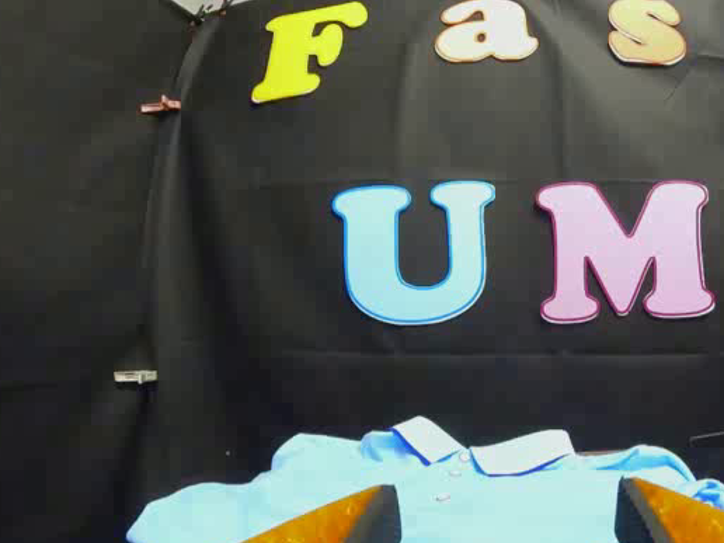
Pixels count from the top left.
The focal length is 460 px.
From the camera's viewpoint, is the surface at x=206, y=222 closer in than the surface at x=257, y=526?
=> No
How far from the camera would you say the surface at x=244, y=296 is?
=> 0.998 metres
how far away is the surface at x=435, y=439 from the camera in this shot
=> 0.412 metres
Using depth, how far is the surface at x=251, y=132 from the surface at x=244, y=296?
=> 0.428 metres
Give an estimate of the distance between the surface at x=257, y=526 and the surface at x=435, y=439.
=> 0.210 metres
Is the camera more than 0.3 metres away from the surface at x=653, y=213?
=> Yes
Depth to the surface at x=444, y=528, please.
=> 0.253 metres
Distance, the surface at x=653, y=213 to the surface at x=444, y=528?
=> 0.810 metres
